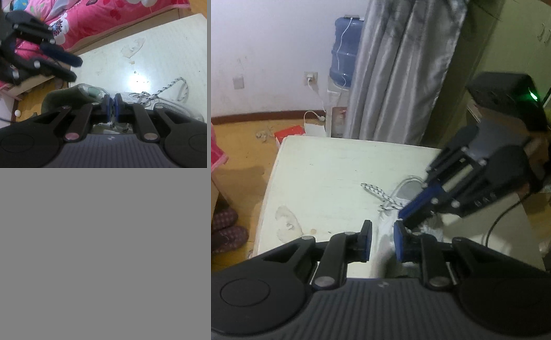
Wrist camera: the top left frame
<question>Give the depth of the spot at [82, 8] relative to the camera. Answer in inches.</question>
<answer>27.9 inches.</answer>
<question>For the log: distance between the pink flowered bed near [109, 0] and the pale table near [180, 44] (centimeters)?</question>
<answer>56.0 centimeters.</answer>
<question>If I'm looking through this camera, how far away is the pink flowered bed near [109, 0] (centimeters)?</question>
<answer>63.7 centimeters.</answer>
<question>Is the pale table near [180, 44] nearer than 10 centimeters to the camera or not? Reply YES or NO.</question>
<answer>NO.</answer>
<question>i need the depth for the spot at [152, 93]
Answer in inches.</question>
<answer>9.4 inches.</answer>
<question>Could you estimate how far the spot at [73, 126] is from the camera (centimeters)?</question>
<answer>7.3 centimeters.</answer>
